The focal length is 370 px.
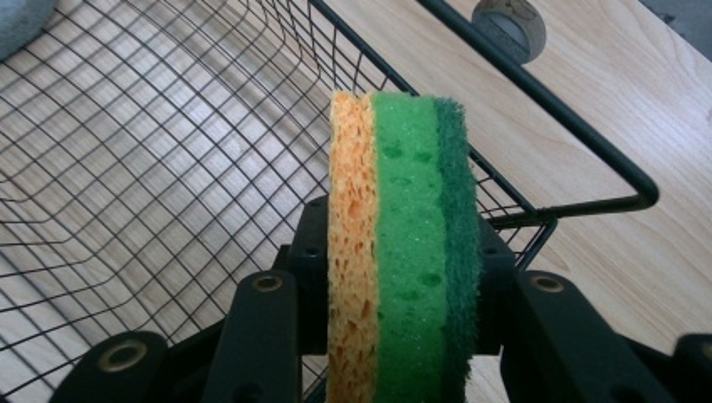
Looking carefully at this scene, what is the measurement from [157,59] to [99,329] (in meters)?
0.136

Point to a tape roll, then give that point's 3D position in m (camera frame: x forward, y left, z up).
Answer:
(507, 22), at (0.241, -0.101, 0.118)

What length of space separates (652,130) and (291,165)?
0.222 m

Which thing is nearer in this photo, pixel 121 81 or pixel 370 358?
pixel 370 358

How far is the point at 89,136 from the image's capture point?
178mm

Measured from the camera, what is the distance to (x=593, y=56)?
0.229 m

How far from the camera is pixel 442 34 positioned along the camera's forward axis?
21.6cm

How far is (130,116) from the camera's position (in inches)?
7.19

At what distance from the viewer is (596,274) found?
8.00 inches

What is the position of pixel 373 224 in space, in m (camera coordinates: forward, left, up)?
(0.065, -0.003, -0.004)

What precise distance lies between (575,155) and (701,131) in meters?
0.092

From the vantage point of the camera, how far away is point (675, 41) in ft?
0.788

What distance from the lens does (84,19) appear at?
7.42 inches

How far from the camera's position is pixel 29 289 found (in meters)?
0.164

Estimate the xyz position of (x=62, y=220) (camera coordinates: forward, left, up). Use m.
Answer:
(0.170, 0.137, -0.009)

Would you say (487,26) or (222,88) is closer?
(222,88)

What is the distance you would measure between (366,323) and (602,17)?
0.272 m
